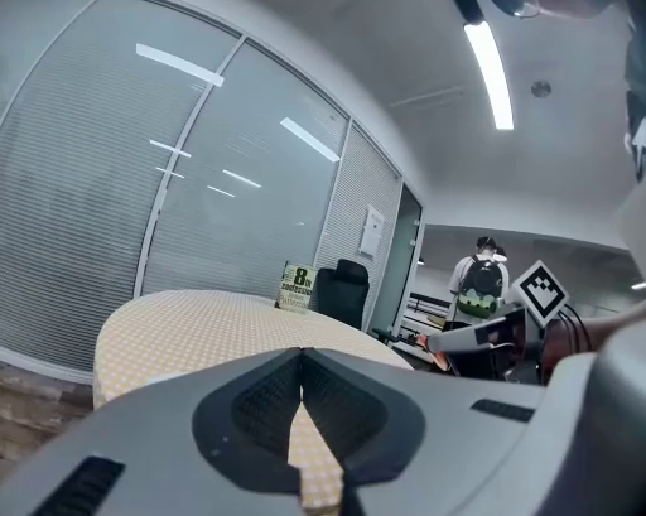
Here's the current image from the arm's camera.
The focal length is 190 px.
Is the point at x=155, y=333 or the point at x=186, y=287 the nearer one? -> The point at x=155, y=333
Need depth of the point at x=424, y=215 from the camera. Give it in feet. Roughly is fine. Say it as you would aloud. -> Ten feet
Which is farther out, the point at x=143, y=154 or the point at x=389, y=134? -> The point at x=389, y=134
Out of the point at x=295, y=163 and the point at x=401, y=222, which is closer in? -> The point at x=295, y=163
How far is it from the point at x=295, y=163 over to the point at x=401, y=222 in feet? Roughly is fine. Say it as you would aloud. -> Seven feet
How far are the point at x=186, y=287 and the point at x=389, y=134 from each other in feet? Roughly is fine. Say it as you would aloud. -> Eight feet
